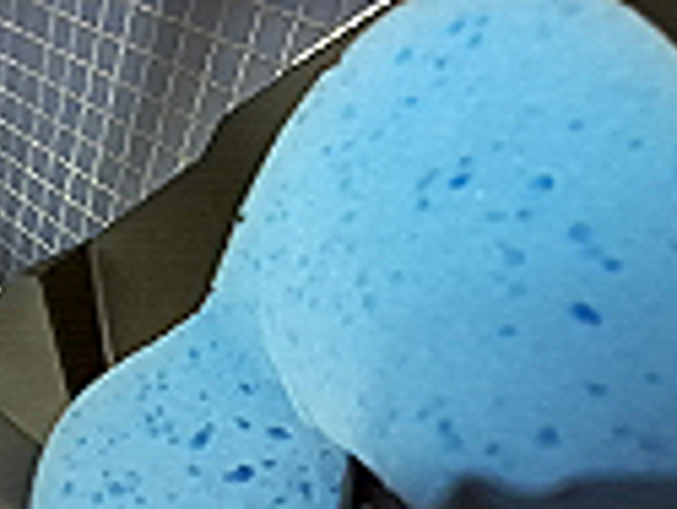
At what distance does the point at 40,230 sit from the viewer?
0.792 meters

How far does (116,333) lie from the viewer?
379mm

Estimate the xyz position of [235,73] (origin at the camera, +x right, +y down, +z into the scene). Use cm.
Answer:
(-12.5, -22.0, 57.0)

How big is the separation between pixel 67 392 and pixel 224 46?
0.425 m

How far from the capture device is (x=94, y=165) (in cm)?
70.7

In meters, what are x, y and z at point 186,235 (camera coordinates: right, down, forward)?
(-0.109, -0.014, 0.337)

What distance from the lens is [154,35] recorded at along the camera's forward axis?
2.022ft

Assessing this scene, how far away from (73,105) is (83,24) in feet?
0.387

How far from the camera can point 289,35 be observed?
0.529 meters

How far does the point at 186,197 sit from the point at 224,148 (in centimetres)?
8.6

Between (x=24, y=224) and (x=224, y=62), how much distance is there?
1.676 feet

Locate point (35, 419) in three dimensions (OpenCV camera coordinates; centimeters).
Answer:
(-25.1, 13.7, 38.0)

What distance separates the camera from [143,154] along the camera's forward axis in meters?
0.659

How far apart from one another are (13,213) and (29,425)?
585 mm

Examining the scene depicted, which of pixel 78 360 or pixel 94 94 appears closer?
pixel 78 360

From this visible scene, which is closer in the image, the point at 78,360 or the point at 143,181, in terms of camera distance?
the point at 78,360

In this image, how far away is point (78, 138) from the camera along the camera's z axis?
2.345 ft

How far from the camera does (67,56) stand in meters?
0.697

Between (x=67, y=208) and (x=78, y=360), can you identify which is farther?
(x=67, y=208)

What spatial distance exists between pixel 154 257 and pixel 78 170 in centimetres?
47.7

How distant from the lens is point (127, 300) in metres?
0.372
